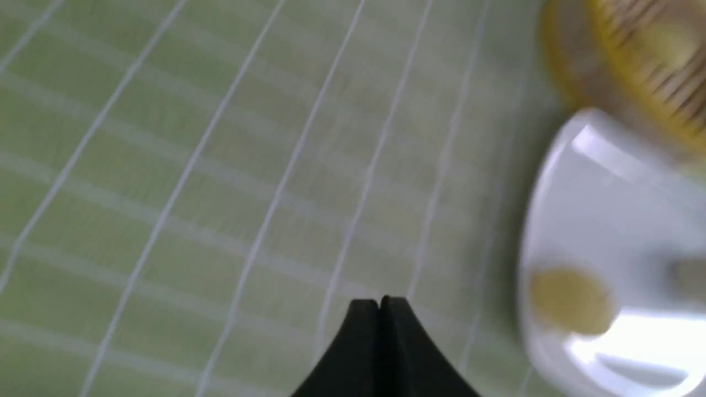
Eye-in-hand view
How much distance lies between the plate at pixel x=606, y=193 and the spot at x=442, y=335, point to point? Answer in cm. No need to be exact. Answer: about 20 centimeters
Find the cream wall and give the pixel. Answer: not in frame
The spot at x=631, y=374 is how far from the spot at x=682, y=188? Answer in cm. No need to be exact. Answer: about 18 centimeters
